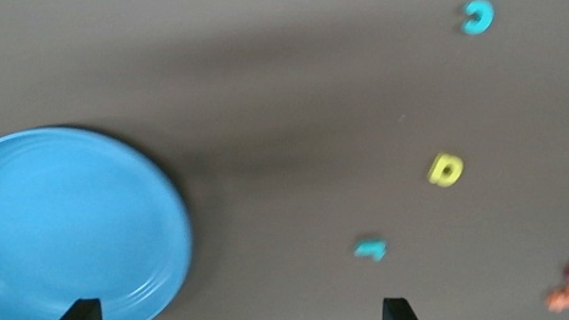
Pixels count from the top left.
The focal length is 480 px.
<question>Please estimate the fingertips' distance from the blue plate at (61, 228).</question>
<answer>The blue plate at (61, 228) is 0.290 m away.</answer>
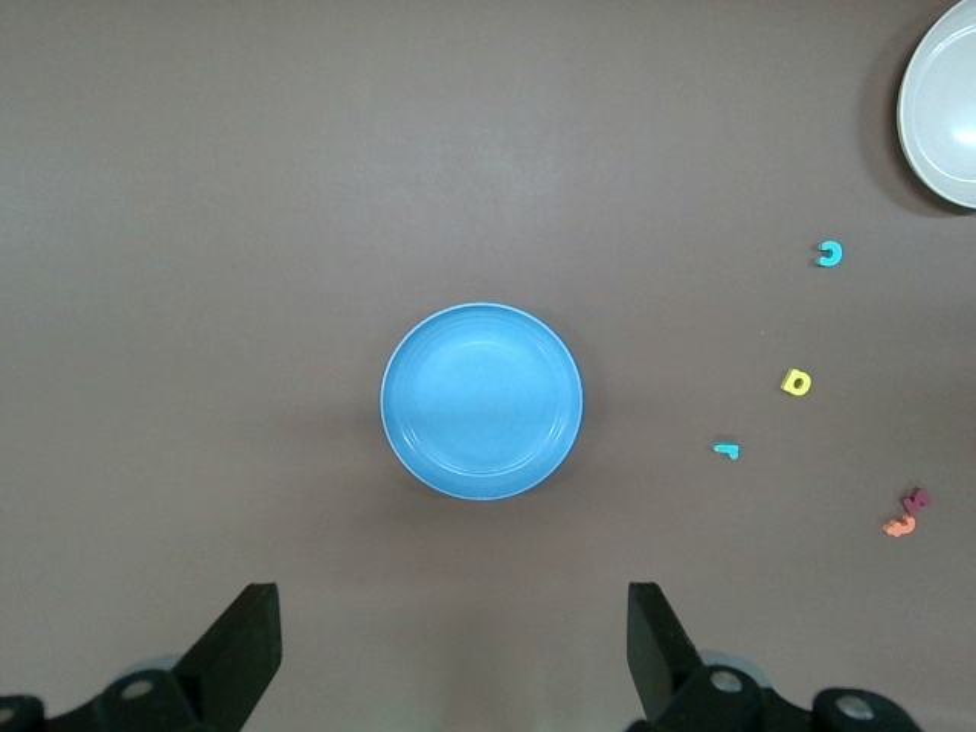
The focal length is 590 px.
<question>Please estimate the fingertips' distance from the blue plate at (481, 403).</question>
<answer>The blue plate is 0.435 m away.</answer>
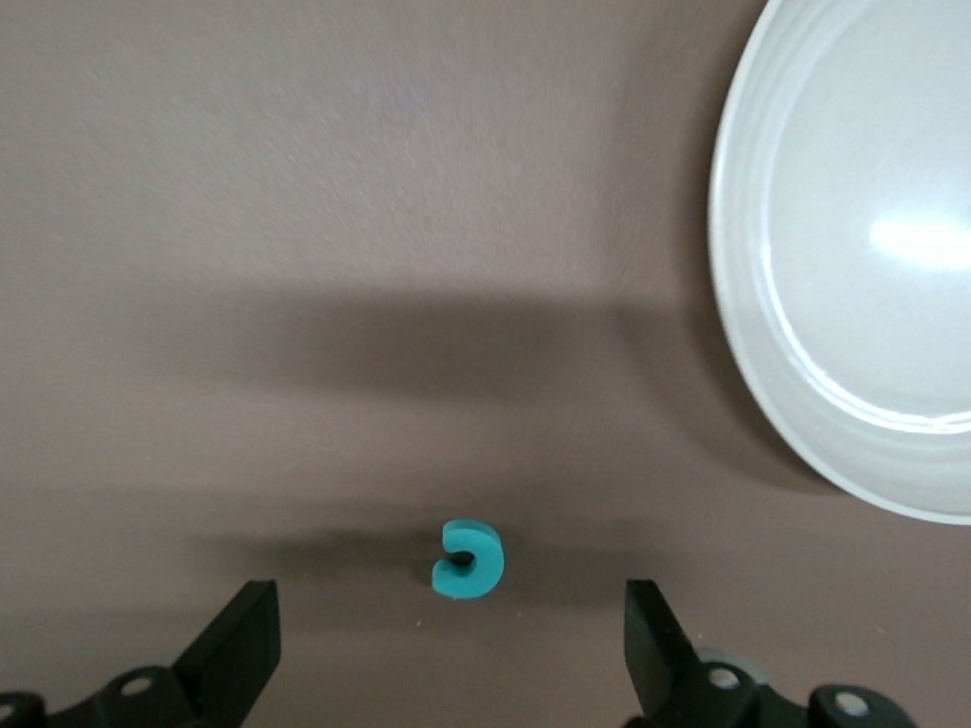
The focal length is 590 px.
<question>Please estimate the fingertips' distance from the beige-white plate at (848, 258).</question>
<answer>The beige-white plate at (848, 258) is 0.163 m away.</answer>
